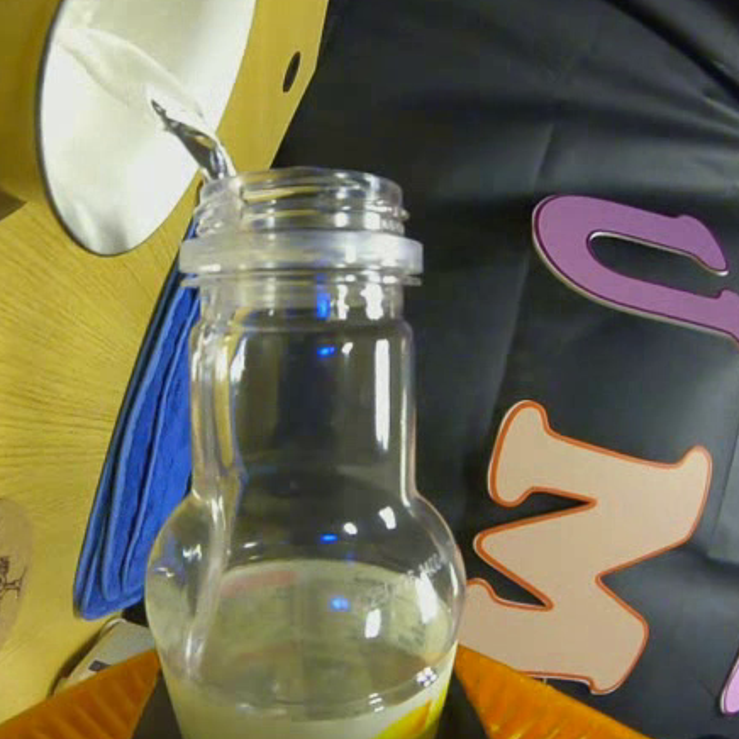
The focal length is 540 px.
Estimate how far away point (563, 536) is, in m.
0.542
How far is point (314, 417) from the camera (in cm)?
8.1
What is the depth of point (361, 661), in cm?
7.7
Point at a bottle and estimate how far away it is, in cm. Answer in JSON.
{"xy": [305, 558], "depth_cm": 8.0}
